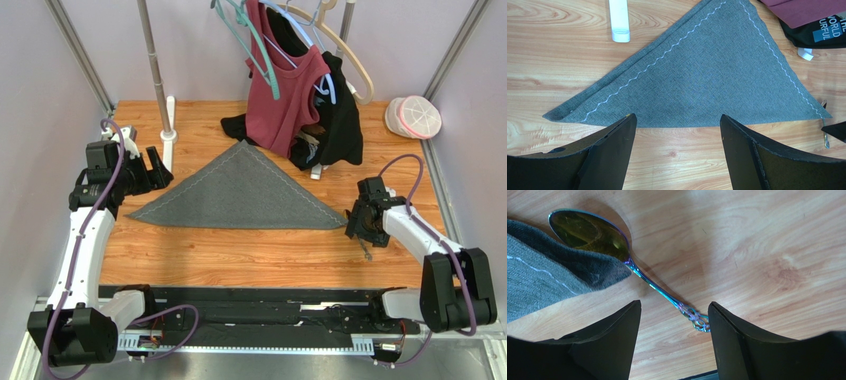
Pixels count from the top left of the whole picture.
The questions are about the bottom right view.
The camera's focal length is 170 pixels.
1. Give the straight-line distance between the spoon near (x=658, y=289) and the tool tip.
1.9 centimeters
